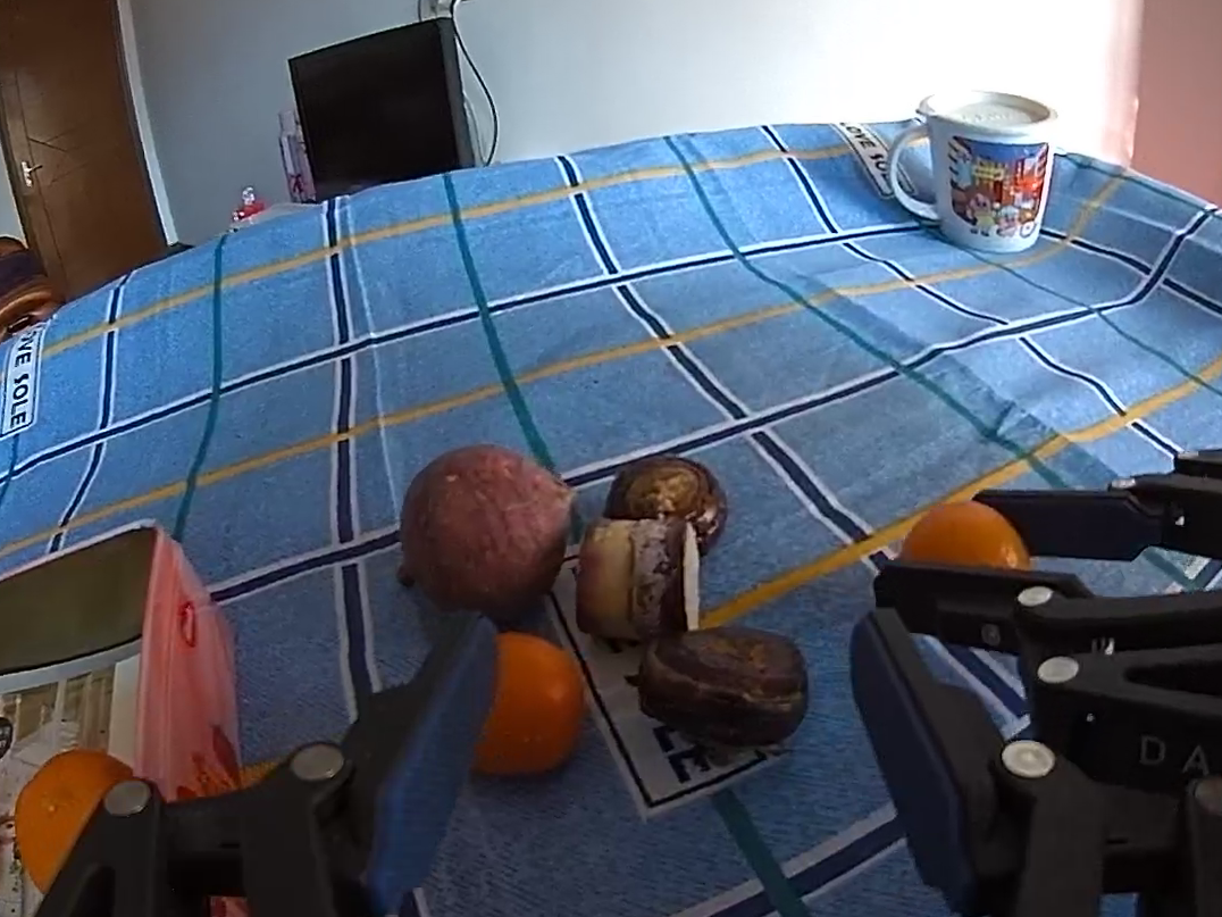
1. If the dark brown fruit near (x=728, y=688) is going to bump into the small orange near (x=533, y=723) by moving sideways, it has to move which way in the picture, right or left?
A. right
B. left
B
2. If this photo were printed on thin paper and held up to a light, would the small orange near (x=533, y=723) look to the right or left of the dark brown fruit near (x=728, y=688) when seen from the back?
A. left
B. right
B
